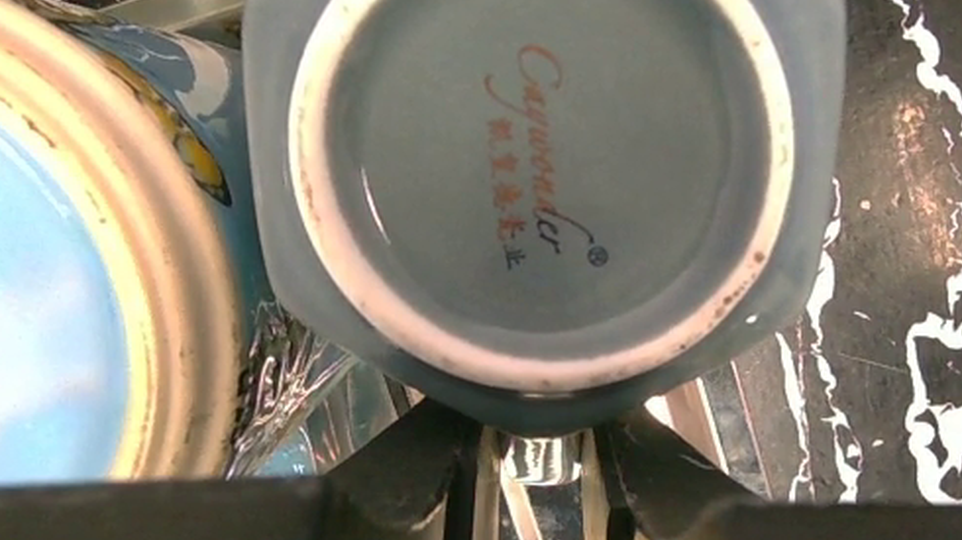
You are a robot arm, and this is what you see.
Operator: Would a robot be mistaken if it reported that the blue-glazed cup appears right of the grey-blue mug in the camera image?
Options: no | yes
Robot: yes
Operator: A list of the two items meant to run from right to left was accidentally written left to right. Which item heads that mistaken list, the blue-glazed cup or the grey-blue mug?
Options: the grey-blue mug | the blue-glazed cup
Robot: the blue-glazed cup
